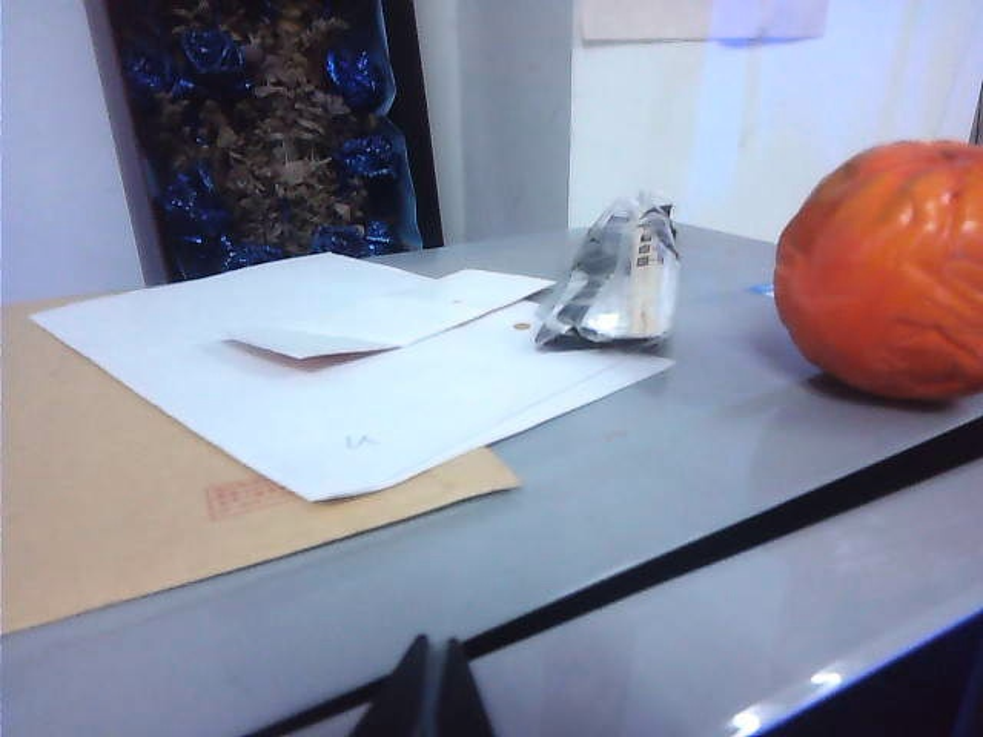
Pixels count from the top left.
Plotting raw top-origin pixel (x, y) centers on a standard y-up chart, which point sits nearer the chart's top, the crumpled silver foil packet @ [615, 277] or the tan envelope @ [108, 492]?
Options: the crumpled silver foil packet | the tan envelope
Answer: the tan envelope
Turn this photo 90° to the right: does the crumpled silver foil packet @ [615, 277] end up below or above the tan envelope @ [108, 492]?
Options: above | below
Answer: below
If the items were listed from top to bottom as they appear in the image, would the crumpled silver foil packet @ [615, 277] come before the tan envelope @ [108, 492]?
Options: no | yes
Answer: yes
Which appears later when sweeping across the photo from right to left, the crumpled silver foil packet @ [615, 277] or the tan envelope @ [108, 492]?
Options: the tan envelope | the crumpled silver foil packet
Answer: the tan envelope
